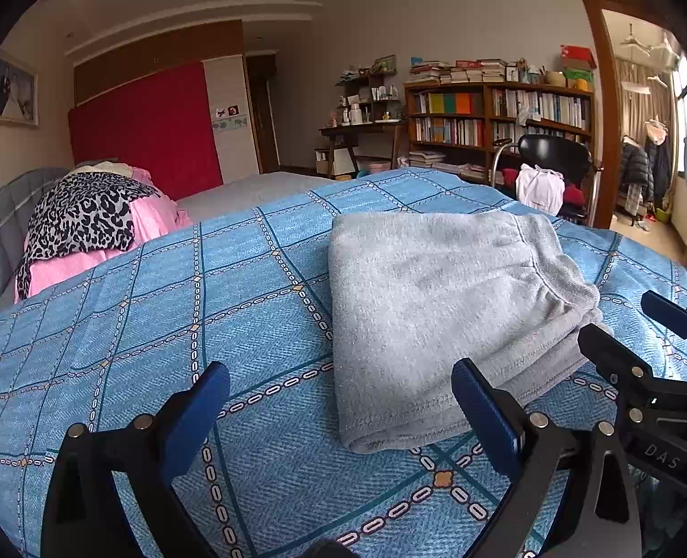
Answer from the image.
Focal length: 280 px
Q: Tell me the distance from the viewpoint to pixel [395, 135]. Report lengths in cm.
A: 223.0 cm.
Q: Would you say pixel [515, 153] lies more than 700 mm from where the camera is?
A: Yes.
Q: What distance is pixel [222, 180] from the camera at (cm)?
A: 303.0 cm.
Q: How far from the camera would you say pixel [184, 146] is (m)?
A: 2.595 m.
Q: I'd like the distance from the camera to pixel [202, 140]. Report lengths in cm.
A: 268.8 cm.
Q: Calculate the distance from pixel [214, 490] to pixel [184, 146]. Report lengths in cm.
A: 348.5 cm.
